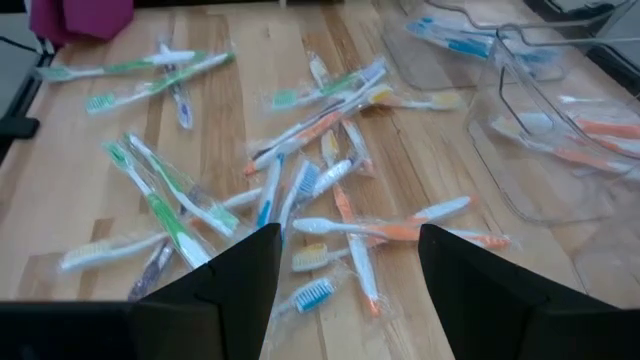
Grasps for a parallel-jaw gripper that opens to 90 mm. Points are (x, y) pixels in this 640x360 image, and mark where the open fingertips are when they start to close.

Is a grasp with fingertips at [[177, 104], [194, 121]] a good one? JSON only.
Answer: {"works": false, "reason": "too_narrow"}

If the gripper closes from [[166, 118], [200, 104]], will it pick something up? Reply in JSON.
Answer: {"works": true}

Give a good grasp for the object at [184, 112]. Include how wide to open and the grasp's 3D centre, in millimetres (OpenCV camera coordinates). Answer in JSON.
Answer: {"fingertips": [[168, 116], [202, 109]], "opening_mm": 36, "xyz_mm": [-147, -75, 356]}

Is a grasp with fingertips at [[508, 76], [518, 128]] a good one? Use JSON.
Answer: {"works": false, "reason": "finger_hits_object"}

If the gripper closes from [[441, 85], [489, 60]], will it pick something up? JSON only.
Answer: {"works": false, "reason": "finger_hits_object"}

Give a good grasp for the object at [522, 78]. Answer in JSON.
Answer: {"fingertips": [[473, 59], [567, 99]]}

